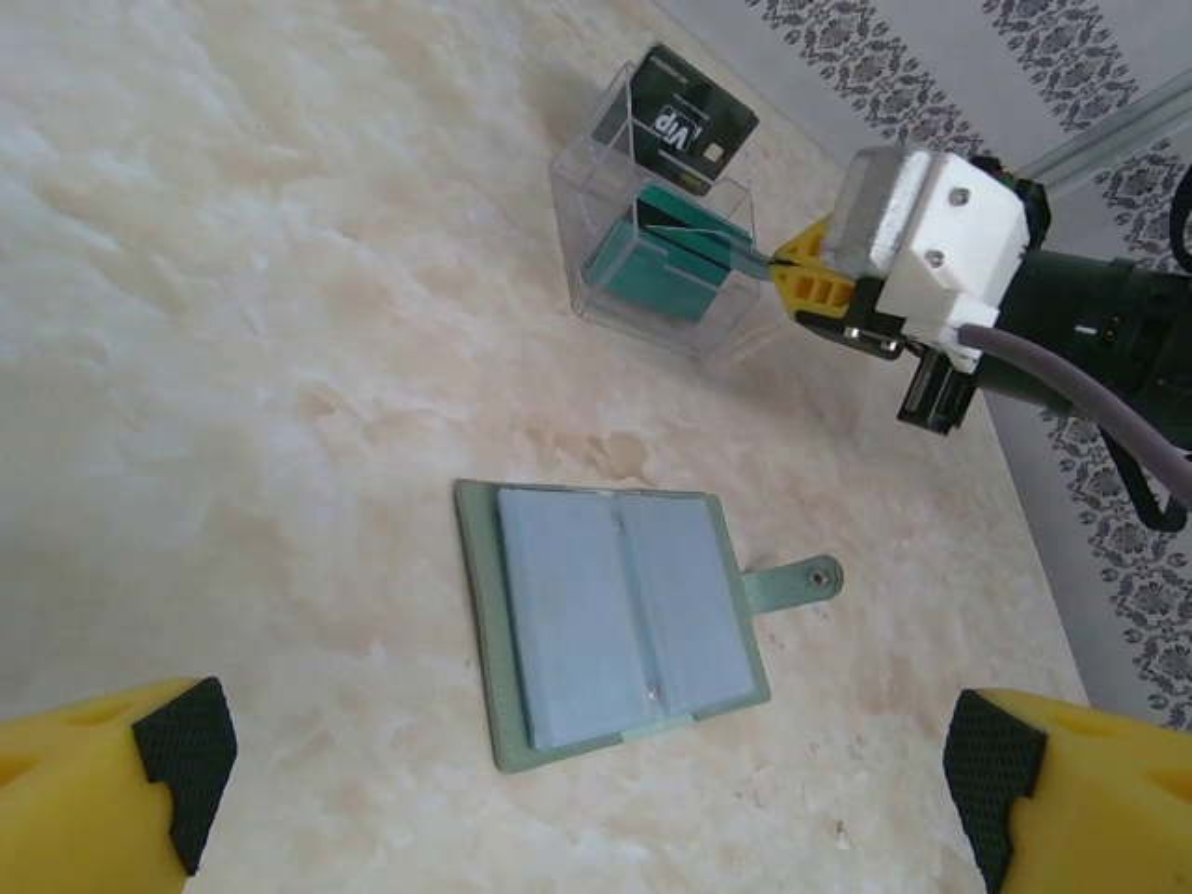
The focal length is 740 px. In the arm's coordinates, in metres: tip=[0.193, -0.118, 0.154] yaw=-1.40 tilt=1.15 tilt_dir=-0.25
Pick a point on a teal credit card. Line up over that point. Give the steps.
Teal credit card: at (706, 241)
Going straight down, the gripper lands at: (208, 796)
Error right in the image ~ 0.157 m
Error up in the image ~ 0.265 m
Image right, in the arm's axes = (cos(yaw), sin(yaw)) = (cos(-1.40), sin(-1.40)) = (0.170, -0.985)
Image up, in the arm's axes = (-sin(yaw), cos(yaw)) = (0.985, 0.170)
Move = error right * image right + error up * image up = 0.157 * (0.170, -0.985) + 0.265 * (0.985, 0.170) = (0.288, -0.110) m
Target = tip + move = (0.193, -0.118) + (0.288, -0.110) = (0.481, -0.228) m
Length of the move = sqrt(0.288**2 + (-0.110)**2) = 0.308 m
Lined up to begin with (within 0.02 m)? 0.308 >= 0.02, so no
